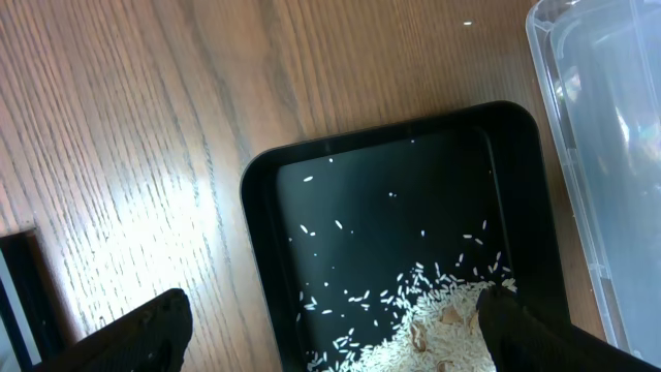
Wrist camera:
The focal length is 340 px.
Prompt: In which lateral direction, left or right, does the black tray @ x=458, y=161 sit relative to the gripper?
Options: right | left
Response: right

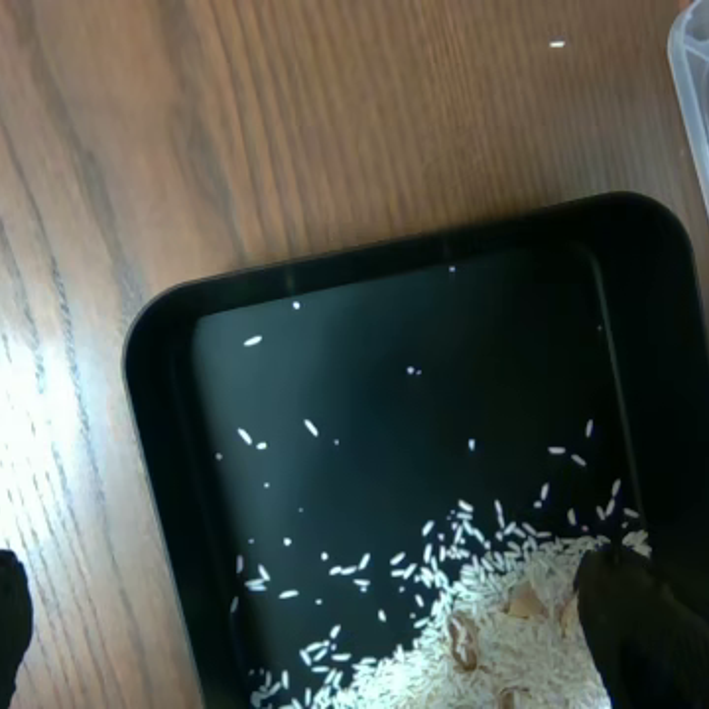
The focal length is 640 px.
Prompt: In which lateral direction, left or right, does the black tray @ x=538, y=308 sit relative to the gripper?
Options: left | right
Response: right

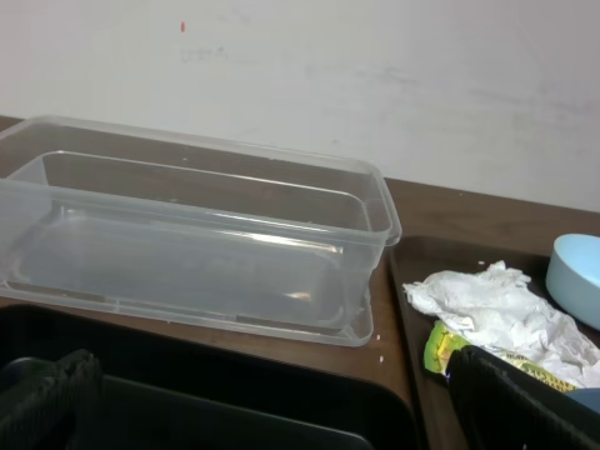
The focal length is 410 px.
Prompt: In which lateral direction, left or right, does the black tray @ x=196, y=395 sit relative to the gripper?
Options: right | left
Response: left

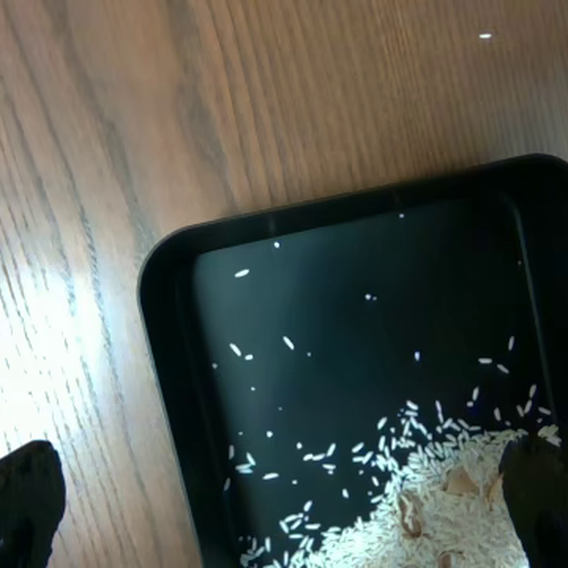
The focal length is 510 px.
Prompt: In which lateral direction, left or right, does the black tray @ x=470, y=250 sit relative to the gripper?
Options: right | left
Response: right

